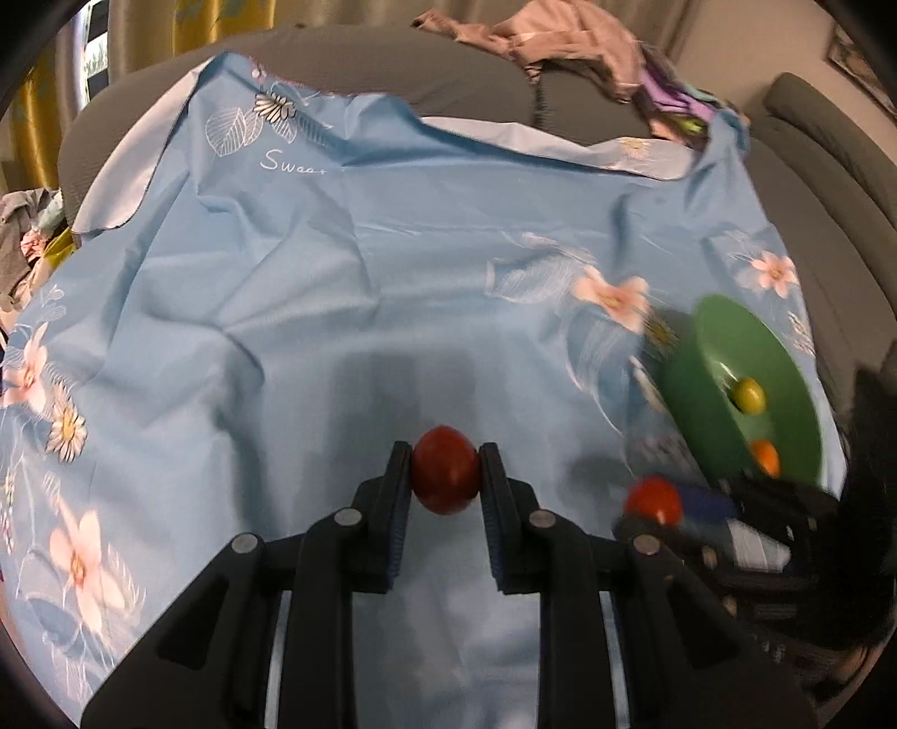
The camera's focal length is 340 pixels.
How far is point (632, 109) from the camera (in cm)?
45.5
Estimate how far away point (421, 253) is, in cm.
28.3
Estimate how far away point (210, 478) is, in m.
0.140
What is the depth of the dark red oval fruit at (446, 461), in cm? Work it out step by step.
Real size ≈ 3.0 cm
Edges: (446, 425), (446, 514)
Size in pixels = 514 - 425 = 89 px
Distance = focal length × real size / size in pixels = 340 × 3.0 / 89 = 11.5 cm
